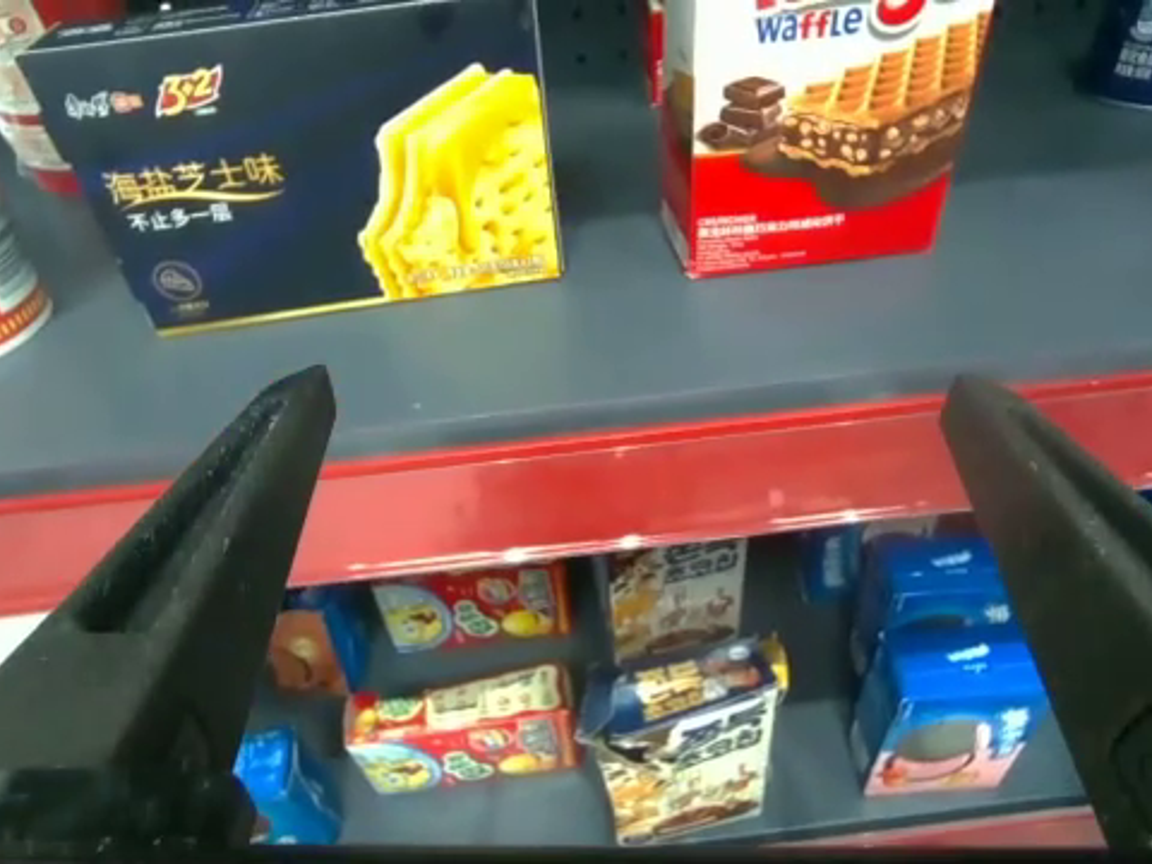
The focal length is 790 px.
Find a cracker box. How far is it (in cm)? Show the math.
Pixel: (301, 140)
Edge pixels: (80, 184), (544, 122)
Apparent size = sqrt((544 - 80)^2 + (184 - 122)^2) = 468 px
Actual size ≈ 15.9 cm
Distance = focal length * actual size / apparent size = 790 * 15.9 / 468 = 26.8 cm
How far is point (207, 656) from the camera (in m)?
0.08
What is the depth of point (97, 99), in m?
0.25
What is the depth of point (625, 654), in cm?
60.2
